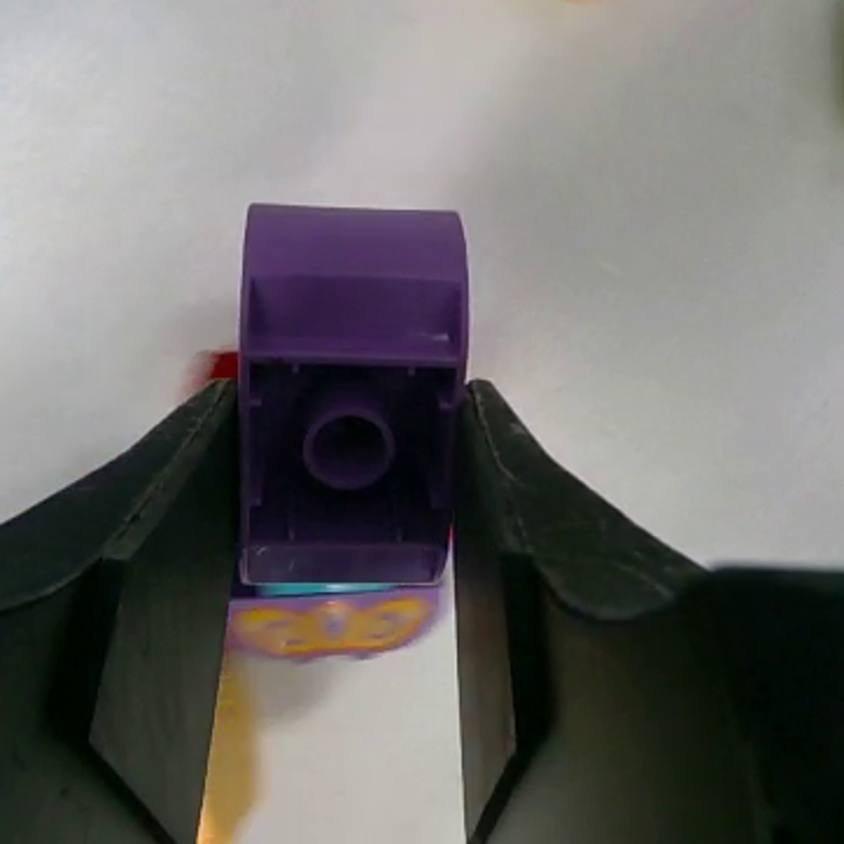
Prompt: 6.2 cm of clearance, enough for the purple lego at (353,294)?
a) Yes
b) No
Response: a)

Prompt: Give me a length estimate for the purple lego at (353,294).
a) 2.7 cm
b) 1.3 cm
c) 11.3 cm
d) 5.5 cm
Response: d)

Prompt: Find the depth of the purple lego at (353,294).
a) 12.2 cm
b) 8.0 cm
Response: a)

